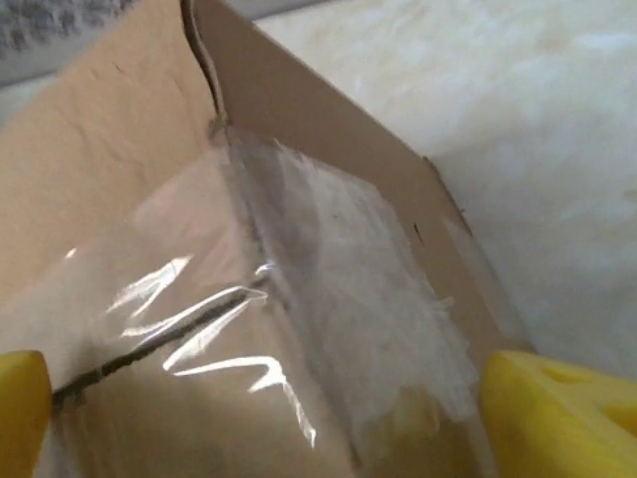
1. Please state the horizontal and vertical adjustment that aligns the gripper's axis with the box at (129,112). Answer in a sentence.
Move the gripper 2.5 centimetres left and 4.3 centimetres up.
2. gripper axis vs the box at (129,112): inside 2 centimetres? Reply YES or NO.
NO
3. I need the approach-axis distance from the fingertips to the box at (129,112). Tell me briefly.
2.3 centimetres along the approach axis.
